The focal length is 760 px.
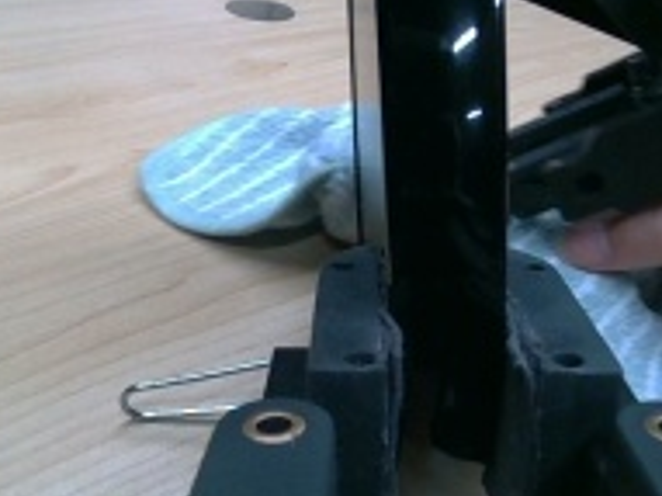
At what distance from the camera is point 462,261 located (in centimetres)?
8.6

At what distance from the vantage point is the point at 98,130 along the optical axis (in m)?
0.366

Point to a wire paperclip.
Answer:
[188, 390]

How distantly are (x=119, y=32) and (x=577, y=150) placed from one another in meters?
0.328

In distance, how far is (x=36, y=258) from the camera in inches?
10.99

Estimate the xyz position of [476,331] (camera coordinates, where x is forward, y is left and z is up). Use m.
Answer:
(0.088, -0.017, -0.010)

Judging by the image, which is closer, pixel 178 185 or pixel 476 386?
pixel 476 386

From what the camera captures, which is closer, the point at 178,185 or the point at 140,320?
the point at 140,320

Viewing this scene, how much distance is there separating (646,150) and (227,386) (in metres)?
0.150

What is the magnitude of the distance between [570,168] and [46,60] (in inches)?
12.18

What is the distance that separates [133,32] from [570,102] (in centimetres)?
29.2

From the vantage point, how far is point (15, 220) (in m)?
0.298

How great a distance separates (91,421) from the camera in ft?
0.723

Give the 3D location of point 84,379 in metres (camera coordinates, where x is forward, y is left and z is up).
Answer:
(0.233, 0.076, -0.041)

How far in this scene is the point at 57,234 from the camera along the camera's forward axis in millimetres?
294

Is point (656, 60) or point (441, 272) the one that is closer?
point (441, 272)

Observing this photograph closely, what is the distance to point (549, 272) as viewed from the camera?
0.105 meters

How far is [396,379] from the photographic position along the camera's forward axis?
0.284 ft
